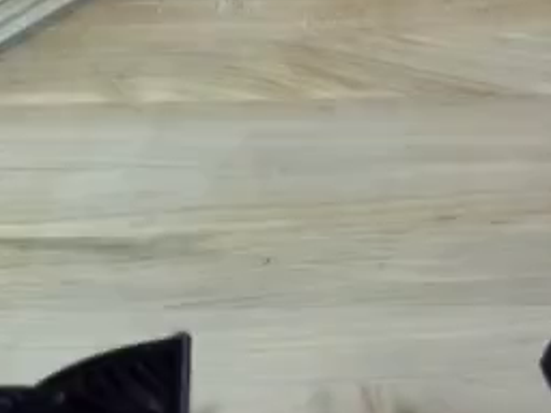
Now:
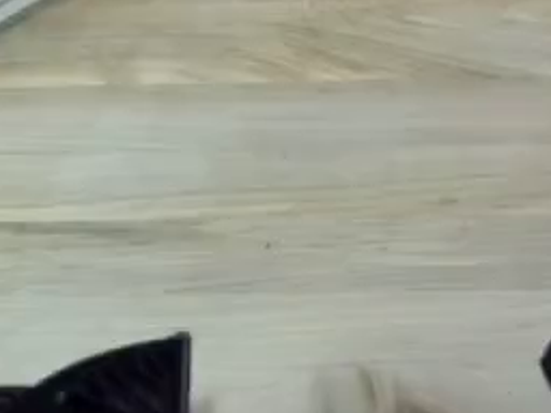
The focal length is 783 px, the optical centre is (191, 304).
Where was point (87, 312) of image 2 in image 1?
[88, 328]
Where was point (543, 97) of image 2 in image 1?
[540, 115]
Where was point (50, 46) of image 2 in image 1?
[52, 64]
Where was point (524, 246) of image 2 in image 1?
[522, 262]
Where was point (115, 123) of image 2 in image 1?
[116, 140]
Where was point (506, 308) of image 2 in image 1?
[505, 324]
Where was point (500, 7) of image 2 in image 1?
[497, 26]
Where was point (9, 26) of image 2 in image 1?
[12, 45]
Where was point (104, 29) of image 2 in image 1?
[106, 47]
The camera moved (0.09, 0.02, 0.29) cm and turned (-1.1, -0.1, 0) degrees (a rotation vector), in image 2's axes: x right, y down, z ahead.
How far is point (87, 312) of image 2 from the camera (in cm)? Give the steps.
Match in image 1: (88, 328)
Lens distortion: small
With the camera's turn undone = (88, 328) rotated by (1.1, 0.1, 0) degrees = (89, 313)
Shift in x = 89 - 87 = 2 px, too small to triangulate
Depth ≈ 46.3 cm
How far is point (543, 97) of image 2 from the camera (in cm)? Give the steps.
Match in image 1: (540, 115)
Lens distortion: small
With the camera's turn undone = (540, 115) rotated by (1.1, 0.1, 0) degrees = (543, 99)
Shift in y = 99 - 97 = 2 px, too small to triangulate
Depth ≈ 48.5 cm
